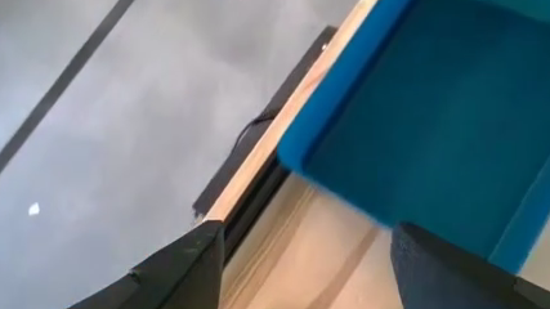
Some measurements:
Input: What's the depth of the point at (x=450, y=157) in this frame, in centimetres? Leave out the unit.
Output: 35.1
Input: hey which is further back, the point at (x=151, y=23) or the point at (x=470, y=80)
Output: point at (x=151, y=23)
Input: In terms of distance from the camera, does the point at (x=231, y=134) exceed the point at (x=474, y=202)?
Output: Yes
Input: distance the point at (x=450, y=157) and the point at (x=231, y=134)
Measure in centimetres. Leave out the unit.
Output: 107.6
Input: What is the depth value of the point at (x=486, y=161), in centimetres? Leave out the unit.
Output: 34.2
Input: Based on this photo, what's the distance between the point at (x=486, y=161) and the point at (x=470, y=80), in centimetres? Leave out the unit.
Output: 7.6
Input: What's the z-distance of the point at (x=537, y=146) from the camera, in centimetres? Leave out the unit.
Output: 33.6
